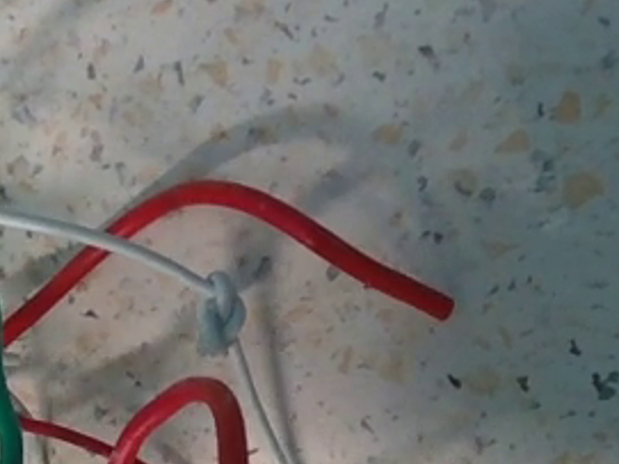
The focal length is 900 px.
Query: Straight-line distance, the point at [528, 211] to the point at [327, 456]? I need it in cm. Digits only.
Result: 4.1
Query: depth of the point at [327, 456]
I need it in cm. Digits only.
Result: 11.7
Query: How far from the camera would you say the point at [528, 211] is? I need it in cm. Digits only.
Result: 10.3
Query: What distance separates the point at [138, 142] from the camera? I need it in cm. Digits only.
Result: 11.7
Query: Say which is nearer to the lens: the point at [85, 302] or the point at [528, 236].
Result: point at [528, 236]
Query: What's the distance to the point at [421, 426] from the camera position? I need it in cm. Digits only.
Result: 11.2
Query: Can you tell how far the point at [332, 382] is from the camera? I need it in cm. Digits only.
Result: 11.4
